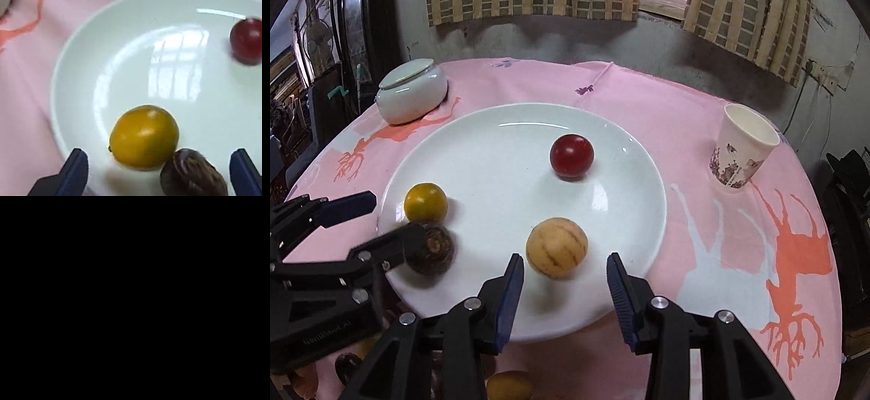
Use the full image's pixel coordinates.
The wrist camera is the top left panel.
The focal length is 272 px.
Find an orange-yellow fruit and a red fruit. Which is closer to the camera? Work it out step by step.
Orange-yellow fruit: pixel (143, 136), depth ≈ 15.5 cm
Red fruit: pixel (250, 40), depth ≈ 22.4 cm
Depths: 15.5 < 22.4
Answer: orange-yellow fruit
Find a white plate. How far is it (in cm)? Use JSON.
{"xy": [121, 49], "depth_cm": 23.9}
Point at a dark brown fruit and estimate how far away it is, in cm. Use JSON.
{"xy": [193, 181], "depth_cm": 14.0}
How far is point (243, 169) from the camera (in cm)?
9.8
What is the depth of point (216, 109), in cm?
20.9
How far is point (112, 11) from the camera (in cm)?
24.3
